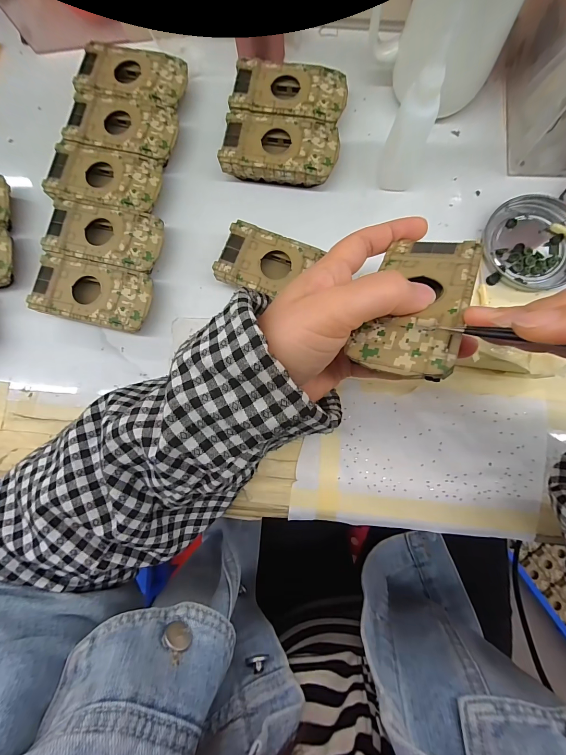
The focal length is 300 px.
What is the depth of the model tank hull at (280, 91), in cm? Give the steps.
Opposite edges: (234, 82), (347, 97)
Real size ≈ 10.1 cm
Apparent size = √((347 - 234)² + (97 - 82)²) = 114 px
Depth = focal length · real size / apparent size = 300 · 10.1 / 114 = 26.6 cm
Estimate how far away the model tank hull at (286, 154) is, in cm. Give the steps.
Opposite edges: (221, 145), (338, 158)
Real size ≈ 10.2 cm
Apparent size = √((338 - 221)² + (158 - 145)²) = 118 px
Depth = focal length · real size / apparent size = 300 · 10.2 / 118 = 25.9 cm
